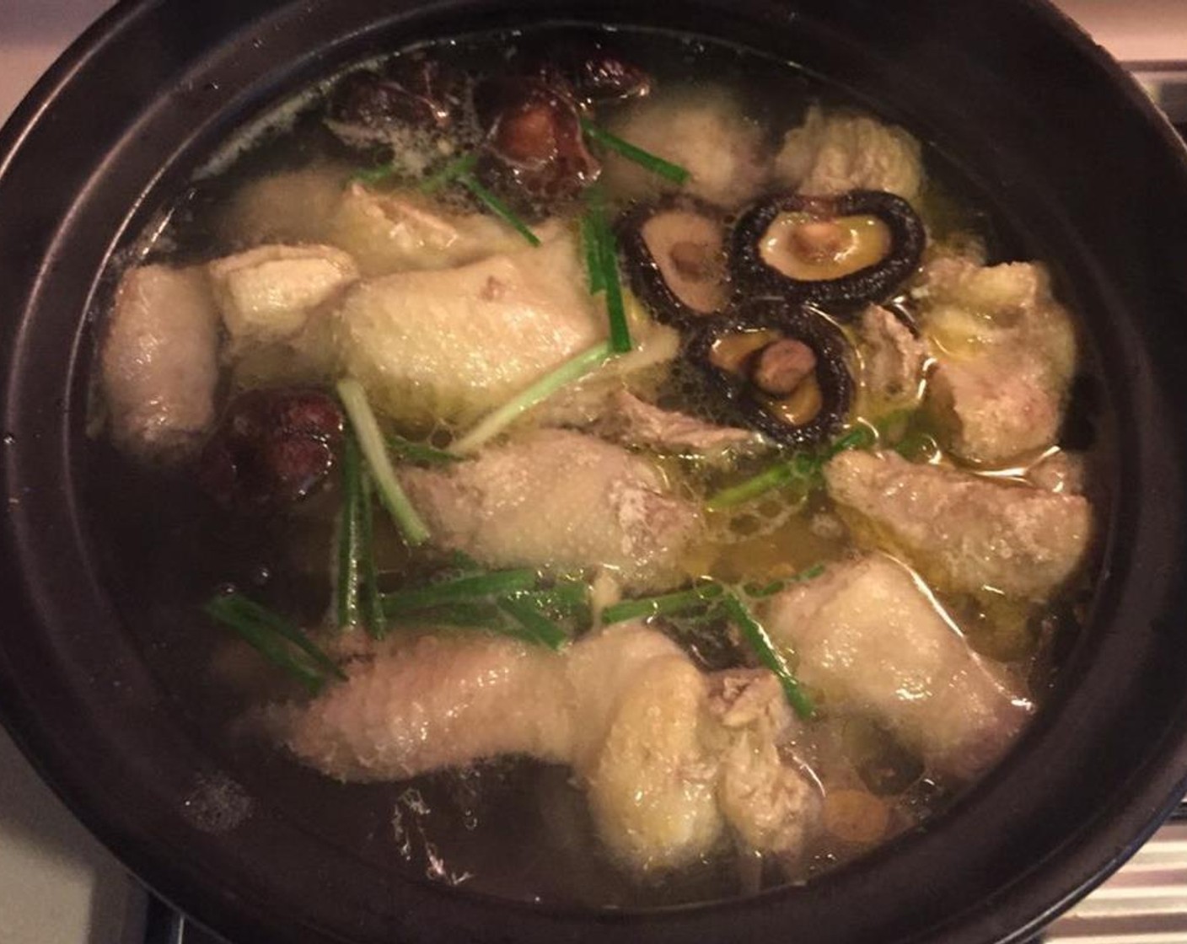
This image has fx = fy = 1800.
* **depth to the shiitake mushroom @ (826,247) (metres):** 0.41
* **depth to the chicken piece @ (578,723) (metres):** 0.37
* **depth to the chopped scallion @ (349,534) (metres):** 0.38
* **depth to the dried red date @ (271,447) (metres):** 0.38
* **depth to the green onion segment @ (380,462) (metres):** 0.38
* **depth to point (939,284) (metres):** 0.40
